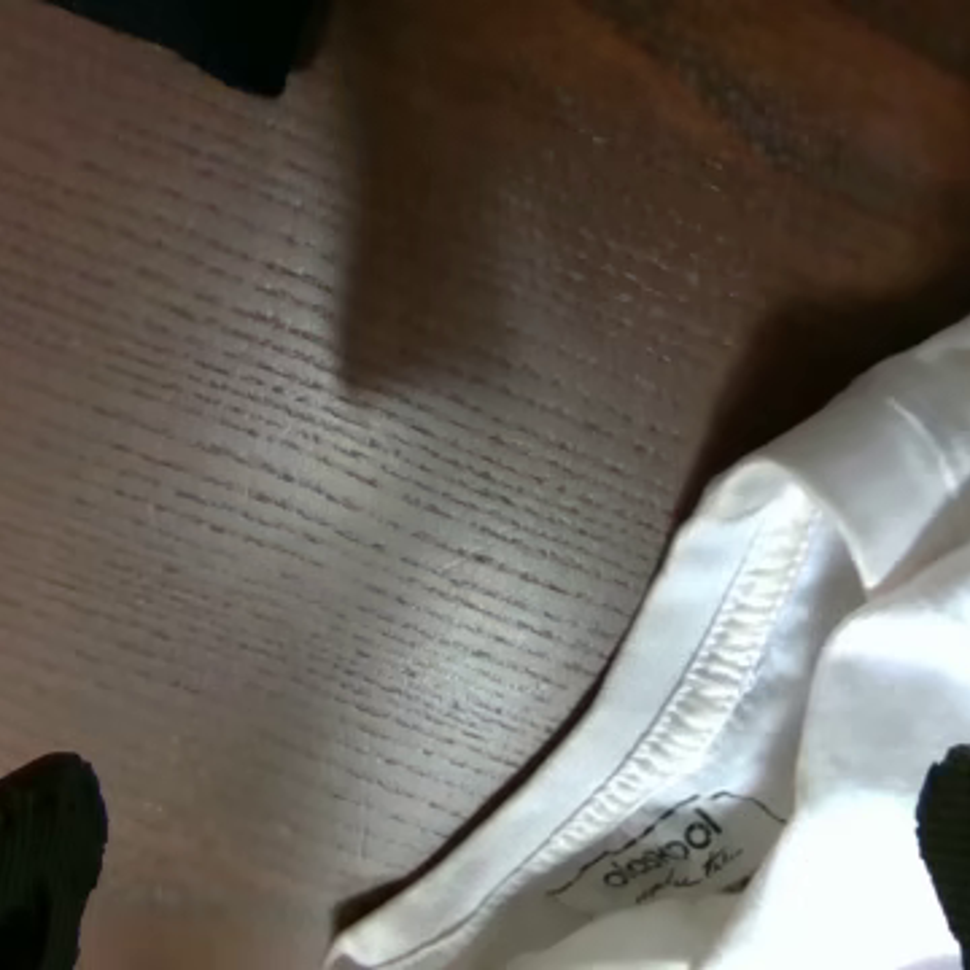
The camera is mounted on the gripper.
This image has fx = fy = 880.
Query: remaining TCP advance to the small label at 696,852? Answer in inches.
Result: Only counting the approach direction, the small label at 696,852 is forward of the fingertip plane by 2.1 inches.
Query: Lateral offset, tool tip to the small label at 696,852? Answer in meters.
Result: The left/right displacement of the small label at 696,852 relative to the tool tip is 0.037 meters to the right.
